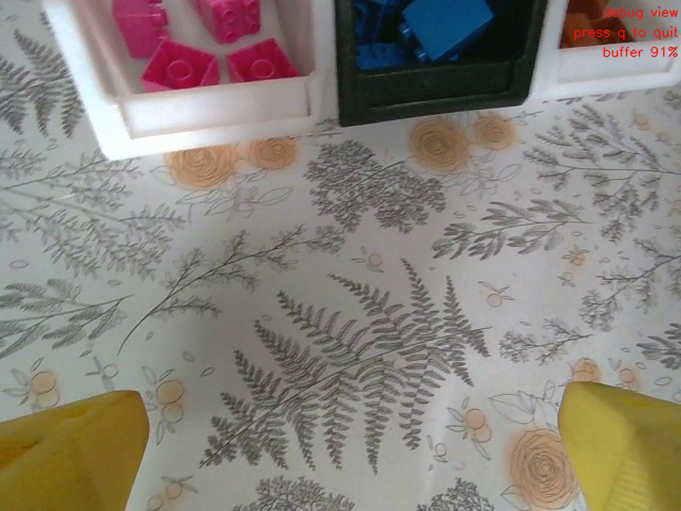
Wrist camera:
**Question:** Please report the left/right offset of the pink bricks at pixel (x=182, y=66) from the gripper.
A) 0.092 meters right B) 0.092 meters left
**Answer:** B)

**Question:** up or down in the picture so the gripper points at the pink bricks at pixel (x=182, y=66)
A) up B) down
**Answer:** A)

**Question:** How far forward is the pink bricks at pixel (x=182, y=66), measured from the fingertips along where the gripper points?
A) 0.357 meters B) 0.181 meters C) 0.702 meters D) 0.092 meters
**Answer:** B)

